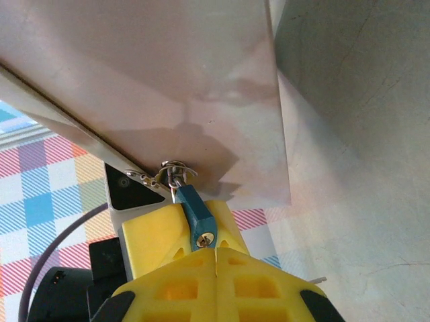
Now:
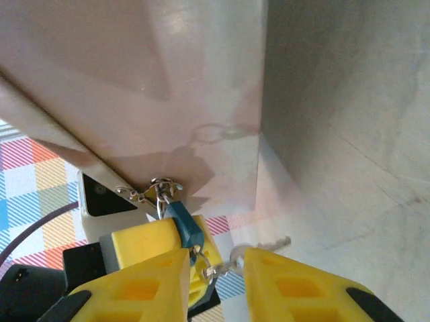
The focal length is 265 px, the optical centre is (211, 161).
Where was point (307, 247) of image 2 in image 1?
[376, 257]
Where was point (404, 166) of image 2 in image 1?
out of view
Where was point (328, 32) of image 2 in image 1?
out of view
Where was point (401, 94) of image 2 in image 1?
out of view
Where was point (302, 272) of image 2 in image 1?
on the gripper
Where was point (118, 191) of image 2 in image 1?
moved
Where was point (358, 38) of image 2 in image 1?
out of view
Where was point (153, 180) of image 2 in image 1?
moved
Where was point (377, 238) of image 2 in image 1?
out of view
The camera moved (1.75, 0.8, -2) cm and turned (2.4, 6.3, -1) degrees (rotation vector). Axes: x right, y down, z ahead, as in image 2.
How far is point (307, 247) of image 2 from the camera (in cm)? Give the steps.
Same point in image 1: (376, 257)
Lens distortion: small
With the camera's turn undone = (376, 257) rotated by (-2.4, -6.3, 1) degrees = (339, 266)
Disparity in x = 339 - 307 = 32 px
Pixels from centre = 339 - 211 = 128 px
Depth = (focal length · move right - pixels from centre · move ahead) / disparity = (265 · 1.75 - 128 · (-2)) / 32 = (463.75 - (-256)) / 32 = 719.75 / 32 = 22.5 cm
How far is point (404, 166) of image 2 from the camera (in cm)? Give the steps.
Same point in image 1: out of view, so can't triangulate
Estimated depth ≈ 10.2 cm
